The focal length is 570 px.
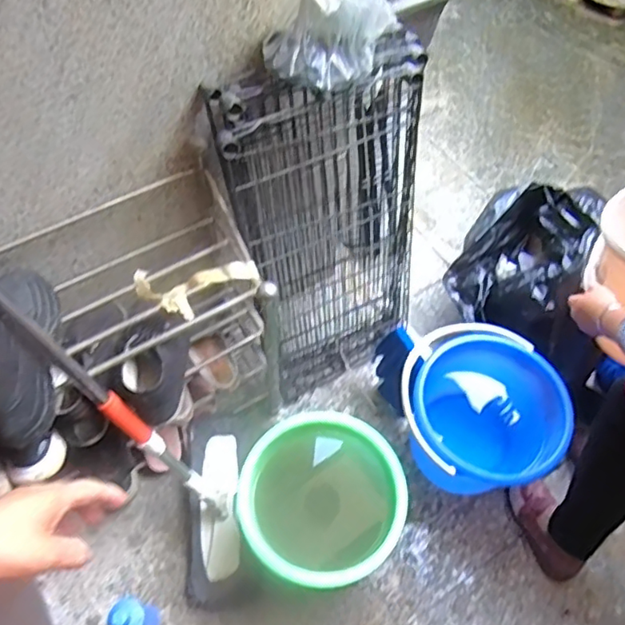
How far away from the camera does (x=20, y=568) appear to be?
1.387 feet

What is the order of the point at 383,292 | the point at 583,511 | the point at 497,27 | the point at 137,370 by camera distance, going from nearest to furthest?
the point at 137,370 < the point at 583,511 < the point at 383,292 < the point at 497,27

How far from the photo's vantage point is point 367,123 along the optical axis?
0.988 metres

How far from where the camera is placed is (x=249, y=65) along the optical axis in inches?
34.21

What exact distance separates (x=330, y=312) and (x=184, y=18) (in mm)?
704

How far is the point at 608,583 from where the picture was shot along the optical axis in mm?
1237

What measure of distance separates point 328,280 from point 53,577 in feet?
2.770

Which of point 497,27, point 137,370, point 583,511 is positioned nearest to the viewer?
point 137,370

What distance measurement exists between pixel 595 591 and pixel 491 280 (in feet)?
2.526

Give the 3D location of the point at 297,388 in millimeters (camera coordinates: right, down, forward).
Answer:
(-36, 187, 1390)

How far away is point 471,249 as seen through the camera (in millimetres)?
1575

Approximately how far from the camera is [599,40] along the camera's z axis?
243.2 cm

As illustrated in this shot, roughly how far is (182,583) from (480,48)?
7.423 feet

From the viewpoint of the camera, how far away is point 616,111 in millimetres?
2168

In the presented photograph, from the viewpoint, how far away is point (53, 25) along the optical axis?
67.1 cm

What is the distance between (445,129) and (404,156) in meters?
1.101

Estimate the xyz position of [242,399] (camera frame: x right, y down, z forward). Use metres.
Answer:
(-0.170, 0.211, 1.377)

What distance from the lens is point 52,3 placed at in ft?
2.143

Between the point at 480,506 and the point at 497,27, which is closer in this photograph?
the point at 480,506

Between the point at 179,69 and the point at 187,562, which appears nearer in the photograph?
the point at 179,69

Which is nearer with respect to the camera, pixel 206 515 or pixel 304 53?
pixel 304 53

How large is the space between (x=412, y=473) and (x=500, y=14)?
7.002 ft

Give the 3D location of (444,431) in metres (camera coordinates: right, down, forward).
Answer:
(0.329, 0.297, 1.408)
